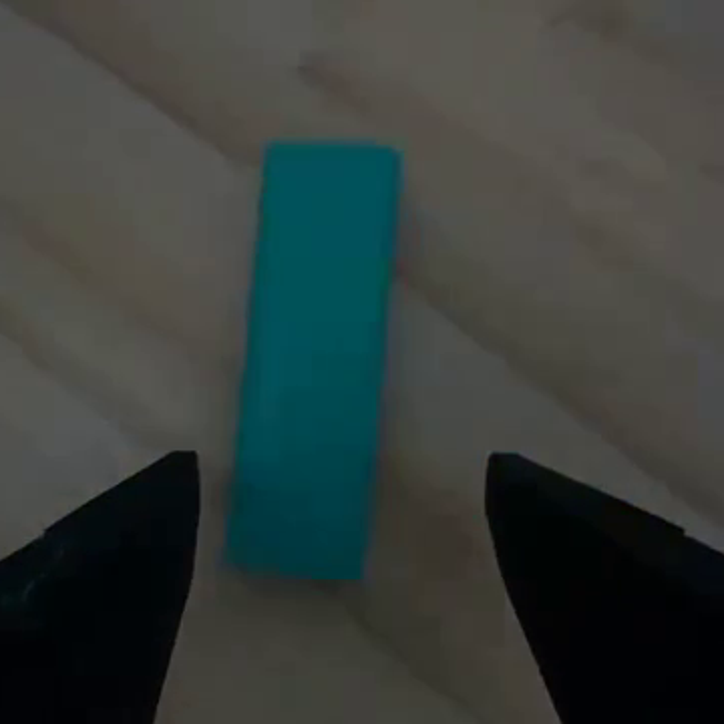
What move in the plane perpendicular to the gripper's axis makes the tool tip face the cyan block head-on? Left 0.5 centimeters; up 1.5 centimeters
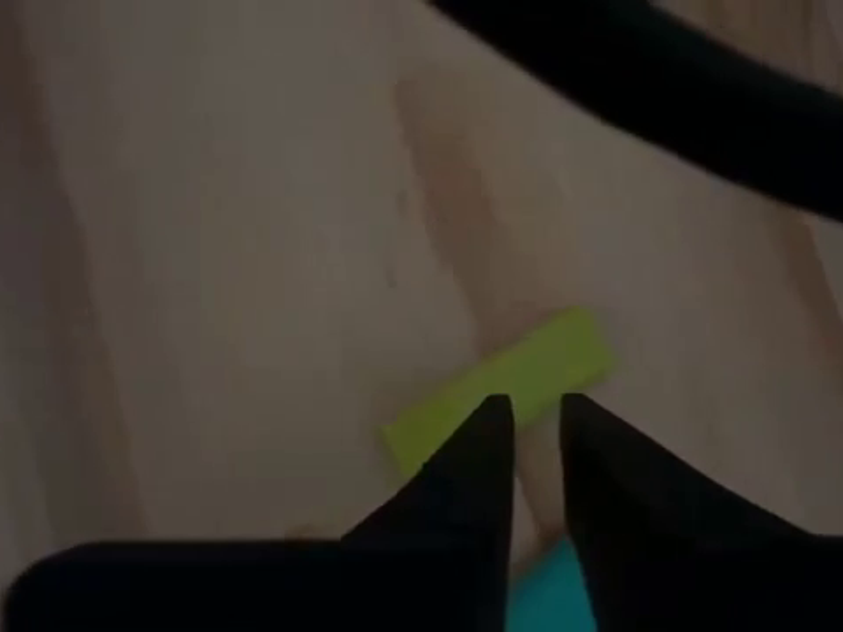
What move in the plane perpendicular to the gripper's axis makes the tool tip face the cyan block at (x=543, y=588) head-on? Right 0.8 centimeters; down 8.5 centimeters
